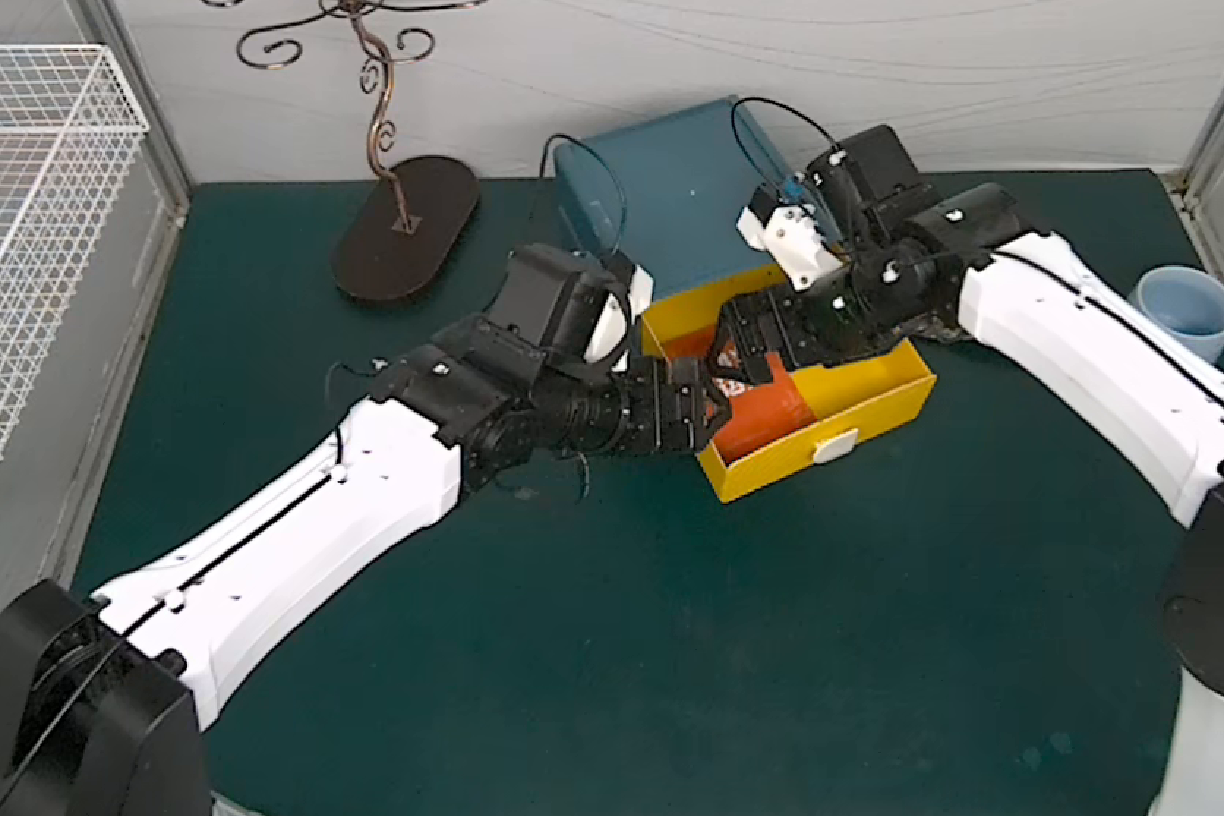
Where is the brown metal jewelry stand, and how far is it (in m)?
(412, 214), 1.170 m
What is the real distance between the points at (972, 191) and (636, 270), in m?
0.246
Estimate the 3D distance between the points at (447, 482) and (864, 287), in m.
0.319
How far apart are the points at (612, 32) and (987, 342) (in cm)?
62.9
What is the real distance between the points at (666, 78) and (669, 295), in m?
0.407
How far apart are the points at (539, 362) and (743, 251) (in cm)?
26.5
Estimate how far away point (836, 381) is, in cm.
89.1
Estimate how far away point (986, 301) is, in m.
0.611
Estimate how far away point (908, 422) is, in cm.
86.7
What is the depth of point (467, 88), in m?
1.176
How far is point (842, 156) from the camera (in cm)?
70.3
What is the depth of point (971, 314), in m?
0.629
